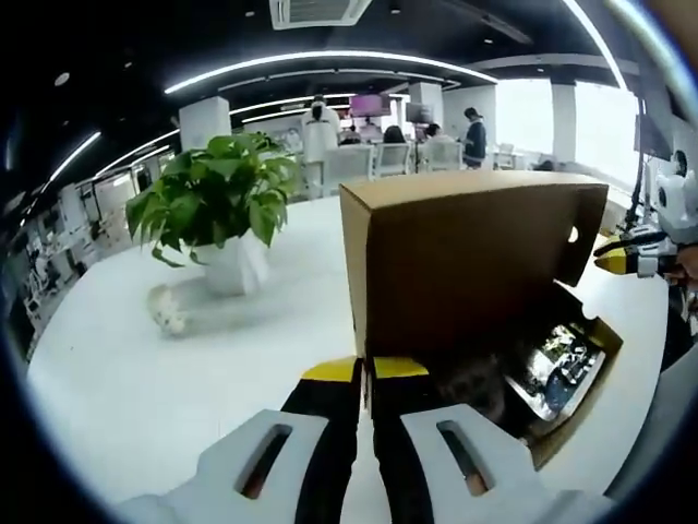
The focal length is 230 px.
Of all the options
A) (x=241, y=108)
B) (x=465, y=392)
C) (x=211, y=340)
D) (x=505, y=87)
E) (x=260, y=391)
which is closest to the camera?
(x=465, y=392)

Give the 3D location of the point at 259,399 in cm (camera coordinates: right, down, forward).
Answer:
(-12.8, 18.7, 23.4)

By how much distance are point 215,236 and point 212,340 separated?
0.580 ft

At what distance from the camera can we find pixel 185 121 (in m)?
3.407

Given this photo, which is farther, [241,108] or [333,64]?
[241,108]

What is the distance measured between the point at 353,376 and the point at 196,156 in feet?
1.260

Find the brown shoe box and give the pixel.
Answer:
(469,273)

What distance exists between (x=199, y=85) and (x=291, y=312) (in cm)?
534.5

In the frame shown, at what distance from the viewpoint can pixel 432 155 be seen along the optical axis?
287.0cm

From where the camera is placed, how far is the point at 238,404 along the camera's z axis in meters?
0.222

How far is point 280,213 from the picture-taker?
393 millimetres

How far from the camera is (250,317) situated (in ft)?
1.211

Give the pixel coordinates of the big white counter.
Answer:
(141,382)

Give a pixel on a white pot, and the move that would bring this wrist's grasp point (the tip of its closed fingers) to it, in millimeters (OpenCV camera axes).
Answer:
[231, 264], offset (-237, -29, 266)

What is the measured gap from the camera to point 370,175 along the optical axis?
2064 millimetres

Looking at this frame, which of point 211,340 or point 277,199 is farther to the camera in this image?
point 277,199

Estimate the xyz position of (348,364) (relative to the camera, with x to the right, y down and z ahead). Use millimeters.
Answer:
(-5, 52, 101)

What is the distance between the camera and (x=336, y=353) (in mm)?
302

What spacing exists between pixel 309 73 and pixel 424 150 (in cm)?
353.2

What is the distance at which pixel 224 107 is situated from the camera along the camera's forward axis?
392.1 cm

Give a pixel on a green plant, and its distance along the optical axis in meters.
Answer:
(213, 202), 0.306 meters
